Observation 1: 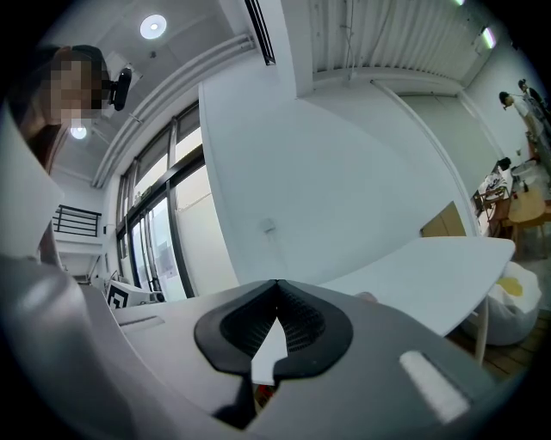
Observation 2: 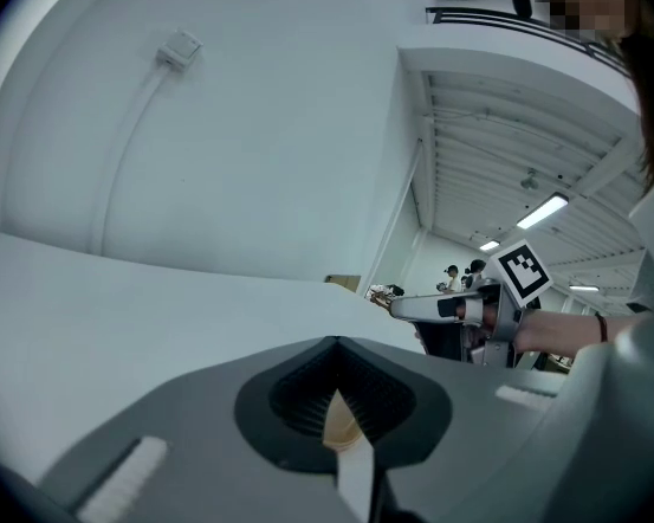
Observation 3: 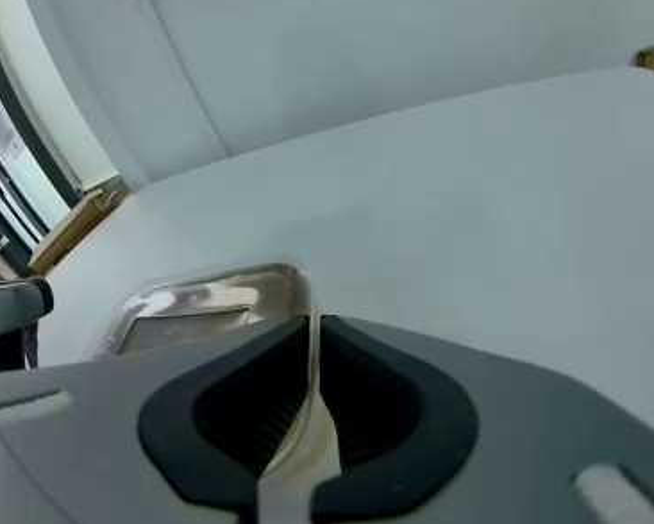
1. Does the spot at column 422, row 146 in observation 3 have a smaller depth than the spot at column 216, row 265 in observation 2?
Yep.
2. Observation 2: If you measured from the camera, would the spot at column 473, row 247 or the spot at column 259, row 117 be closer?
The spot at column 259, row 117.
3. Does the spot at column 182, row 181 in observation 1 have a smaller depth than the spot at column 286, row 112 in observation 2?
Nope.
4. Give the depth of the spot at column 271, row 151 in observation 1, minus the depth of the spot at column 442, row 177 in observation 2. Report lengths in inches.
-57.2in.
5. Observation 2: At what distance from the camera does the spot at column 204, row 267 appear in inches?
About 20.0in.
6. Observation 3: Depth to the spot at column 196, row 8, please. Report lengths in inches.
About 13.4in.
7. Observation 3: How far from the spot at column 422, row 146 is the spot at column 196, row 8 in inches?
About 20.5in.
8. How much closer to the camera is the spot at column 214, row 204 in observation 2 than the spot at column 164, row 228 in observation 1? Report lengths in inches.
43.3in.
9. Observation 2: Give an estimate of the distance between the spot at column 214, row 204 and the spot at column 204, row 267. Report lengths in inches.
About 7.8in.
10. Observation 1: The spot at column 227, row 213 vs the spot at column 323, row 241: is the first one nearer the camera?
Nope.
